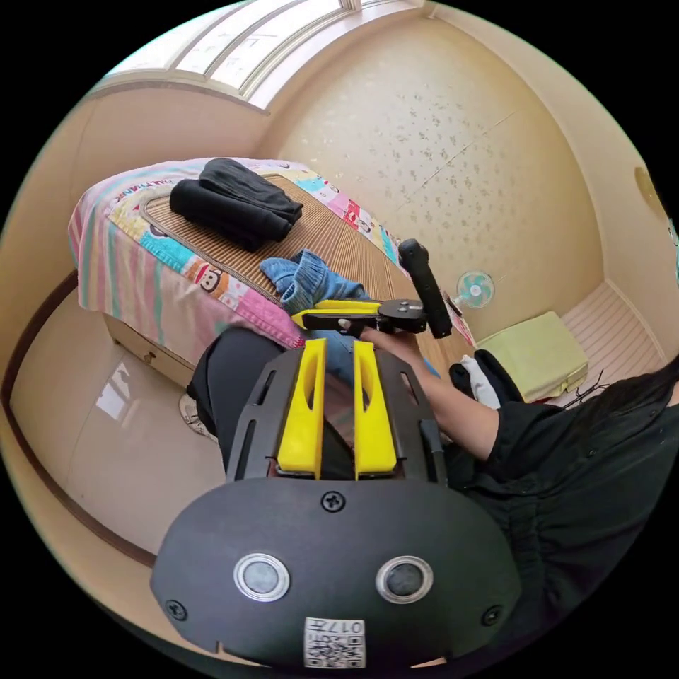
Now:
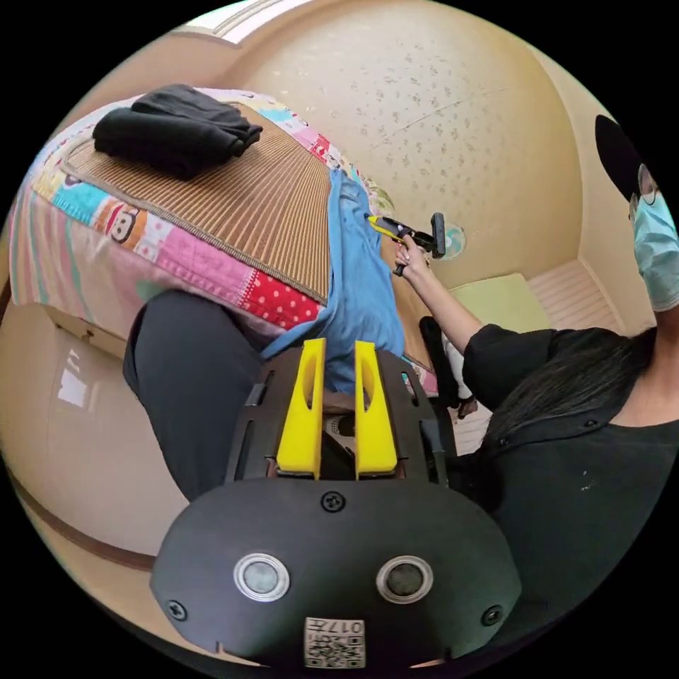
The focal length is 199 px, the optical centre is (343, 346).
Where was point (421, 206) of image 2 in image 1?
[448, 258]
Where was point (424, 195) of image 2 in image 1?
[450, 247]
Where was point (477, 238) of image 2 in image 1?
[505, 282]
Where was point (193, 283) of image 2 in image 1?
[262, 328]
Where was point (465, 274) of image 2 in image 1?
[499, 319]
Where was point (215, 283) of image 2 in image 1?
[278, 330]
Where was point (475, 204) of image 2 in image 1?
[498, 248]
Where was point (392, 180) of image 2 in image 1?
[420, 237]
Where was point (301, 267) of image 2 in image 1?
hidden
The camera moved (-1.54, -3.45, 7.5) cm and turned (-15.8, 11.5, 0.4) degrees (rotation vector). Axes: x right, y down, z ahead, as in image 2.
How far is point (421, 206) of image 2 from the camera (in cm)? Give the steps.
Match in image 1: (448, 258)
Lens distortion: too large to triangulate
Depth by eye ≈ 137.9 cm
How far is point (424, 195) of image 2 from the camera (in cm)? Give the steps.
Match in image 1: (450, 247)
Lens distortion: too large to triangulate
Depth by eye ≈ 128.7 cm
